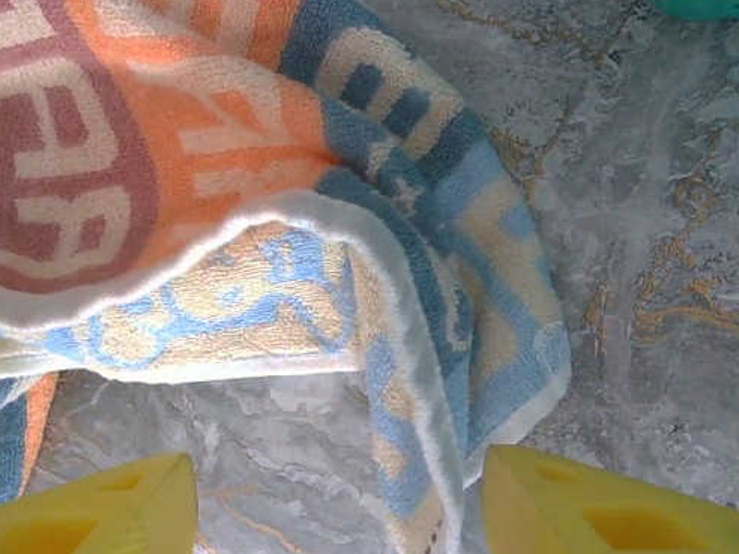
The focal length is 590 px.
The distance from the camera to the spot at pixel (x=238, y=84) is 6 inches.
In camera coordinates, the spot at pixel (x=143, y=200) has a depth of 7 inches.
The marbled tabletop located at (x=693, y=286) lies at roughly 6 inches from the camera.
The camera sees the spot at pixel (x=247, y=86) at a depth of 6 inches.
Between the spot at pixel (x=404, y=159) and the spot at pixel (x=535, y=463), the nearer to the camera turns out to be the spot at pixel (x=535, y=463).
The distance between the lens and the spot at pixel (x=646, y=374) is 6 inches.
